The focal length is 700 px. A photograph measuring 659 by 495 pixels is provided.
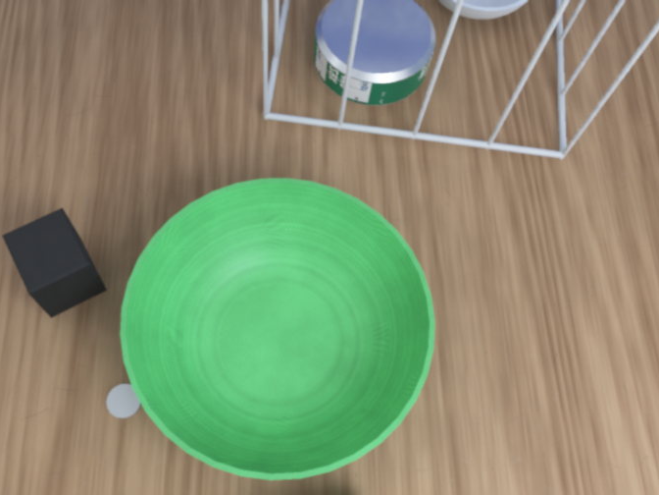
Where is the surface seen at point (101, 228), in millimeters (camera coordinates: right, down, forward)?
(-149, -12, 449)

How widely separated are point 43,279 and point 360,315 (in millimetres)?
186

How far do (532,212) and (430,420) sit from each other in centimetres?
16.1

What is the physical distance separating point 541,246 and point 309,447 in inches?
8.20

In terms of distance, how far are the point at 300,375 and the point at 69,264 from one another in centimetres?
14.9

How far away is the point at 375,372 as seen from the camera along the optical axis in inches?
16.06

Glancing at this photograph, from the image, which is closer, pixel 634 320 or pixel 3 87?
pixel 634 320

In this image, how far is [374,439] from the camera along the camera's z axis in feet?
1.179

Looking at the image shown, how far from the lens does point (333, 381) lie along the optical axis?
41.6 cm

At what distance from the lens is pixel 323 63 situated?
488mm

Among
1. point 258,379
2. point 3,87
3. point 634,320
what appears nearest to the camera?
point 258,379

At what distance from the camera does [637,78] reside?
532mm

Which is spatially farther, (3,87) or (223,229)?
(3,87)

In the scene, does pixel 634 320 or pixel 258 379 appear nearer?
pixel 258 379

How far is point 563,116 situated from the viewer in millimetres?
506

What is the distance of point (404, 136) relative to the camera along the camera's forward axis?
491 mm

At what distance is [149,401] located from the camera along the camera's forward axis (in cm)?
36.0

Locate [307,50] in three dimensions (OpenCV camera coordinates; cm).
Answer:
(-1.7, -14.7, 52.0)

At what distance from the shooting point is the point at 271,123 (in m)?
0.492

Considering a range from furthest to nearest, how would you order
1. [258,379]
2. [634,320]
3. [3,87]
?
1. [3,87]
2. [634,320]
3. [258,379]

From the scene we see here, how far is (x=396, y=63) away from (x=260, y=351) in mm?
215

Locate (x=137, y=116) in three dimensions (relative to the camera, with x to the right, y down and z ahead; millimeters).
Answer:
(-135, -92, 486)

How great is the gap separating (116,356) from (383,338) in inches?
6.37
